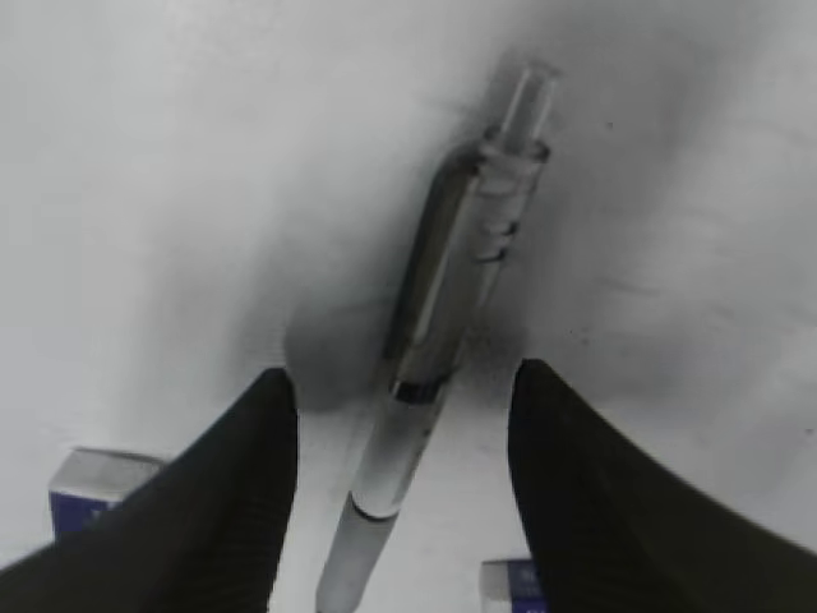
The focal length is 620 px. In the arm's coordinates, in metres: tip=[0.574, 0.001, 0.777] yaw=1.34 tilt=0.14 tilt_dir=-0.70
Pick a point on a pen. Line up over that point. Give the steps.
Pen: pixel (441, 346)
Where the gripper would land: (406, 398)
Error right in the image ≈ 0.007 m
Error up in the image ≈ 0.013 m
Image right, in the arm's axes = (cos(yaw), sin(yaw)) = (cos(1.34), sin(1.34)) = (0.229, 0.973)
Image up, in the arm's axes = (-sin(yaw), cos(yaw)) = (-0.973, 0.229)
Move = error right × image right + error up × image up = 0.007 × (0.229, 0.973) + 0.013 × (-0.973, 0.229) = (-0.011, 0.010) m
New position = tip + move = (0.574, 0.001) + (-0.011, 0.010) = (0.563, 0.011) m
Distance to move = √((-0.011)² + 0.010²) = 0.015 m
Lined up before the move (within 0.02 m)? 0.015 < 0.02, so yes
